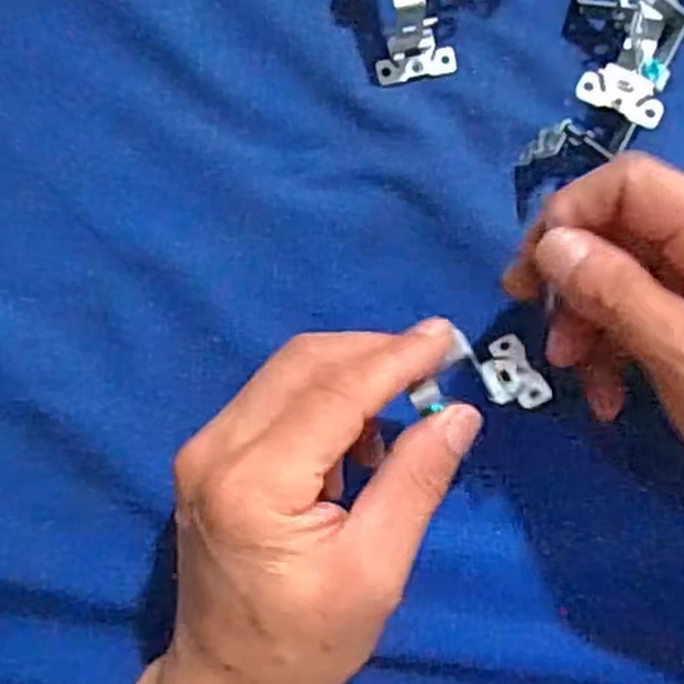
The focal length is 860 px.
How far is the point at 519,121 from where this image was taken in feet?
1.138

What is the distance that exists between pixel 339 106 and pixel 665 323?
0.168 m

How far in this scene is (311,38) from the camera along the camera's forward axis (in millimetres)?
360

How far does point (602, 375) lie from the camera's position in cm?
30.4

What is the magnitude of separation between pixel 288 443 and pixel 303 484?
0.013m

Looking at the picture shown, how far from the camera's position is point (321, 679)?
0.268 meters

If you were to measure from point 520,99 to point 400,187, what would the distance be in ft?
0.205

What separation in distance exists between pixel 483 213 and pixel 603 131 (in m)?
0.061

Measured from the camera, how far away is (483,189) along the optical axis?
34.2 cm

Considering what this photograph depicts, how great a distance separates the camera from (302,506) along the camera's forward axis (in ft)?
0.850

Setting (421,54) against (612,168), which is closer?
(612,168)

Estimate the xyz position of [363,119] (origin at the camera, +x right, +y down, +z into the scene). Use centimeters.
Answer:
(0.9, -9.2, 35.3)

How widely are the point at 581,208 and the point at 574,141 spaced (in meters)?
0.068

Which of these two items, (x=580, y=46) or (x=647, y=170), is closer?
(x=647, y=170)

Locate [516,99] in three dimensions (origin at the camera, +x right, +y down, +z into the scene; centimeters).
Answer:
(7.2, -10.0, 34.9)

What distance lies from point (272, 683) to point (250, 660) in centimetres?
1.0

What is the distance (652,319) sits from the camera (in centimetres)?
25.9

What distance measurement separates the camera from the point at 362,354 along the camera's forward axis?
0.893 feet

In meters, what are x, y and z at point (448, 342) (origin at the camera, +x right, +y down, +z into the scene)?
(0.035, 0.000, 0.286)

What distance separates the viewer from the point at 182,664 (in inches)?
11.01
